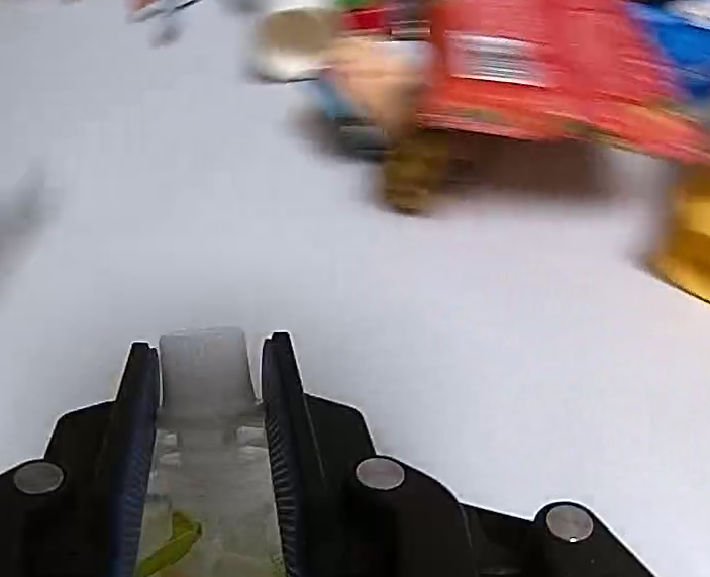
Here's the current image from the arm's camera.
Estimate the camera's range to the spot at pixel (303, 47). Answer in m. Approximately 0.259 m
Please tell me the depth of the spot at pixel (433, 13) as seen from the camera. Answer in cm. Approximately 20.5 cm
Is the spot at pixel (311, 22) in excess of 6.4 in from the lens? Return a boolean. True
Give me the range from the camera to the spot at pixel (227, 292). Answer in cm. Approximately 22.4 cm
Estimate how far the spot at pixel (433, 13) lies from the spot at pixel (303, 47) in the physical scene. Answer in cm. Approximately 7.5 cm
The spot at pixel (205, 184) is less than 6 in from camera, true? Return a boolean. False
